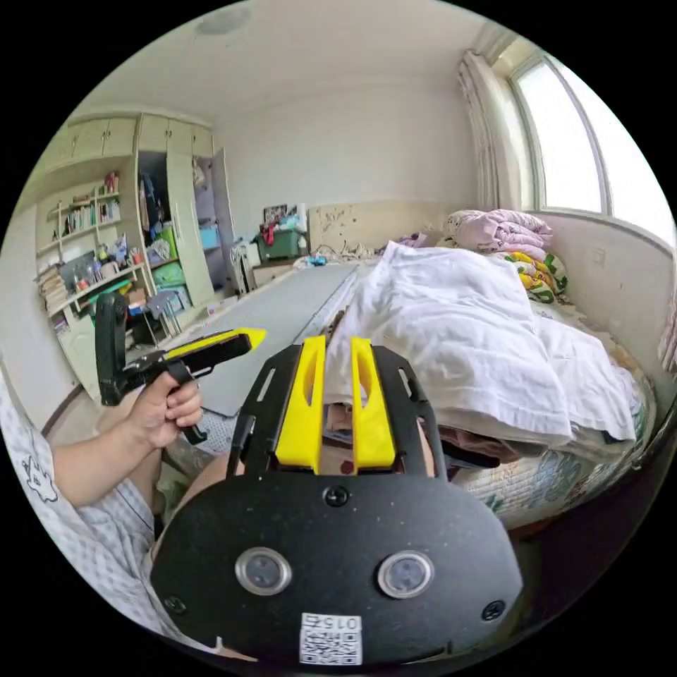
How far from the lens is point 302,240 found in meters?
2.049

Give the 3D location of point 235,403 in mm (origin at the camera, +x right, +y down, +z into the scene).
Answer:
(-171, 100, 306)

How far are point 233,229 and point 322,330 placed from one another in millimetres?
2663

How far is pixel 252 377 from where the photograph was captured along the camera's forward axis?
36.7cm

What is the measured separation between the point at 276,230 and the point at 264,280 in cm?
59.6

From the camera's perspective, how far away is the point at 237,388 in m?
0.336

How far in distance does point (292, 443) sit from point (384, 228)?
2.409 m

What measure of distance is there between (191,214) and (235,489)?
118.08 inches

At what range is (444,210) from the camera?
1.745 m

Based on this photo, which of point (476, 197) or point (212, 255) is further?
point (212, 255)

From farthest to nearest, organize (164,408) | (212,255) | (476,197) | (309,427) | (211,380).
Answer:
(212,255)
(476,197)
(211,380)
(164,408)
(309,427)

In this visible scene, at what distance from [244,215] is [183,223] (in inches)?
31.88

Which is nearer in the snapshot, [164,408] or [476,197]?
[164,408]

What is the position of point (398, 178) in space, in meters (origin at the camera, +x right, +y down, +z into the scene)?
(0.700, -1.857, 1.712)

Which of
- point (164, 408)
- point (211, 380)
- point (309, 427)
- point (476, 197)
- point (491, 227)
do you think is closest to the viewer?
point (309, 427)

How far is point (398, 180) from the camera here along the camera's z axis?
67.89 inches

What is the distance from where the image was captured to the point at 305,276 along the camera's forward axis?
119.5 centimetres

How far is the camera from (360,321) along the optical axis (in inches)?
10.90

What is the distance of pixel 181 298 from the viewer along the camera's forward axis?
1978 millimetres

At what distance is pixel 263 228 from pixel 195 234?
0.916 m

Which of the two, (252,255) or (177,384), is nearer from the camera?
(177,384)

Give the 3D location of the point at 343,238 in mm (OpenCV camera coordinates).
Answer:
(93, -1212, 2096)

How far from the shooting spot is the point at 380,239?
203.9 centimetres
